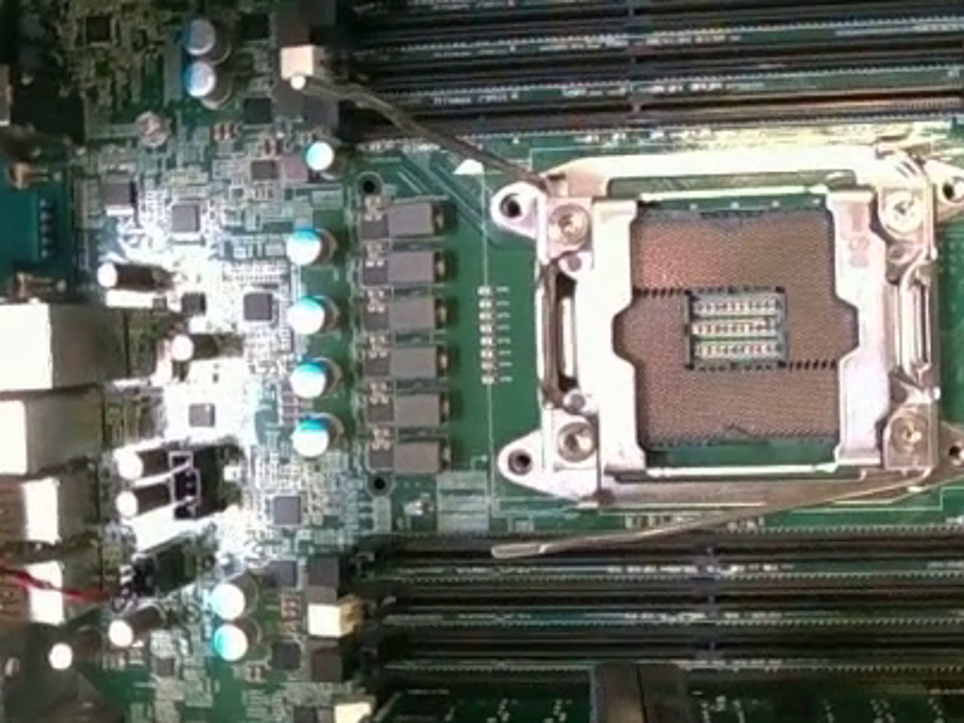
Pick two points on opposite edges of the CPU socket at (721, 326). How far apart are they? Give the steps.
Real size: about 8.3 cm
Edges: (537, 330), (933, 323)
Size in the image = sqrt((933 - 537)^2 + (330 - 323)^2) = 396 px
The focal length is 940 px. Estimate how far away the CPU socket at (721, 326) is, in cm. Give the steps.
Distance = focal length * real size / size in the image = 940 * 8.3 / 396 = 19.7 cm
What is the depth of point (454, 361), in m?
0.21
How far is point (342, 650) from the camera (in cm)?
19.5
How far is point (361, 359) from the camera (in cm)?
21.1
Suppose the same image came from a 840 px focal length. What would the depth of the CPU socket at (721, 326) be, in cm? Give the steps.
Distance = focal length * real size / size in the image = 840 * 8.3 / 396 = 17.6 cm
